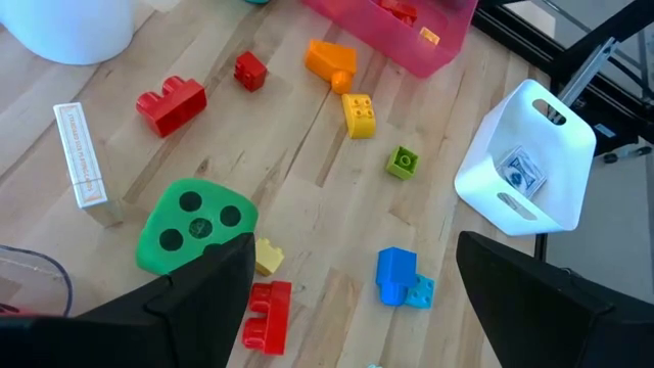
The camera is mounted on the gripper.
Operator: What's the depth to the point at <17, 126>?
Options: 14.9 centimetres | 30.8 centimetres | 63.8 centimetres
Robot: 30.8 centimetres
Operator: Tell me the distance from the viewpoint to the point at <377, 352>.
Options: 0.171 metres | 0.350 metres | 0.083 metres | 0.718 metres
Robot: 0.350 metres
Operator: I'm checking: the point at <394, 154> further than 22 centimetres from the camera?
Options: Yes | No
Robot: Yes
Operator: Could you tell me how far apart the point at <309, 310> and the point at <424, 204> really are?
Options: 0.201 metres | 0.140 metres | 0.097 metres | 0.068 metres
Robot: 0.201 metres
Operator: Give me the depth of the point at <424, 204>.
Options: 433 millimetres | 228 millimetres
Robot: 433 millimetres
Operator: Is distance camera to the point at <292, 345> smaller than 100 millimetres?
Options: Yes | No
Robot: No
